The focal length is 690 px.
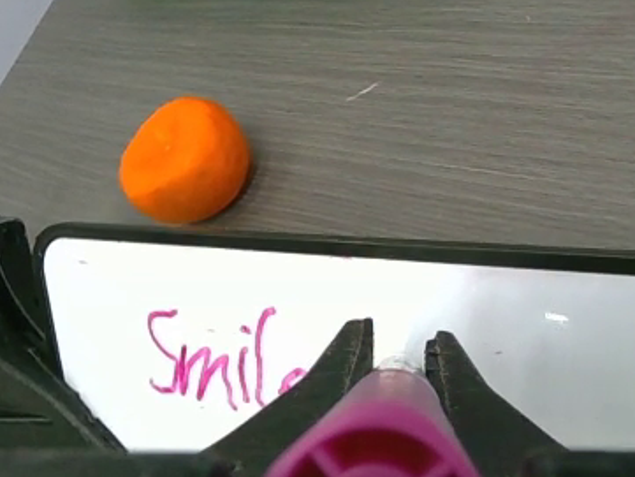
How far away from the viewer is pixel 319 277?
21.8 cm

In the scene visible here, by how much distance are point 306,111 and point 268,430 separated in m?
0.390

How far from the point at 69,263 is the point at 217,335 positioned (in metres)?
0.072

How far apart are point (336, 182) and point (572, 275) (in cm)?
26.3

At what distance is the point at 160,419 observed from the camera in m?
0.271

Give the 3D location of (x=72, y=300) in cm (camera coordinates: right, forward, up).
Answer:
(-9.4, 28.2, -2.4)

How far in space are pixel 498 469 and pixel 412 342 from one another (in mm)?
131

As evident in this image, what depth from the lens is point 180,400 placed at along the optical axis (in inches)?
10.37

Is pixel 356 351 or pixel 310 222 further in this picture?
pixel 310 222

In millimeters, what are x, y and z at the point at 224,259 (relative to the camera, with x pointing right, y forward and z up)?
(-31, 238, -7)

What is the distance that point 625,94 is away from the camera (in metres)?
0.345

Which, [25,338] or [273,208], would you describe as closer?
[25,338]

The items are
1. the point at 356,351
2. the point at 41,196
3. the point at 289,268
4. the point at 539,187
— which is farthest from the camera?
the point at 41,196

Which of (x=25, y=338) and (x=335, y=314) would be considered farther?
(x=25, y=338)

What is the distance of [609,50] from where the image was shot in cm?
36.2

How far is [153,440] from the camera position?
27.6 centimetres

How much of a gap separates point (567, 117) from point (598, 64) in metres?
0.036

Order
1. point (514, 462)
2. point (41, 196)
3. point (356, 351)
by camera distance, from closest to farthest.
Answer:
point (514, 462) < point (356, 351) < point (41, 196)

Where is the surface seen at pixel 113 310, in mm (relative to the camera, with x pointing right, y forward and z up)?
(-76, 272, -28)

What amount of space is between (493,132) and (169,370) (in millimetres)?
221

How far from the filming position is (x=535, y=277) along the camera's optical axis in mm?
178

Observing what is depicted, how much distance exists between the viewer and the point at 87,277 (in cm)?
27.5

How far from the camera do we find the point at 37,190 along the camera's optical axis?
0.591m
